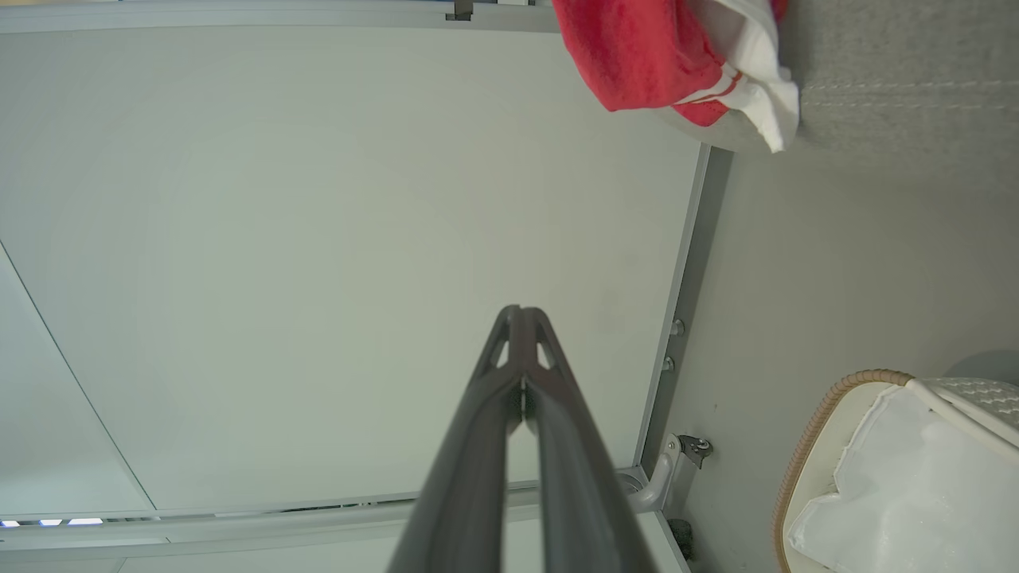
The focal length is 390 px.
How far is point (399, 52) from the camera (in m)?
0.57
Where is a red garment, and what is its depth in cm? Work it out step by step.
Pixel: (646, 58)
Opposite edges: (575, 62), (724, 62)
Span in pixels = 724 - 575 = 149 px
True span: about 7.5 cm
Distance = focal length * true span / span in pixels = 390 * 7.5 / 149 = 19.6 cm
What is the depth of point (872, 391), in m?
0.37
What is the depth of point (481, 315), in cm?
80.3
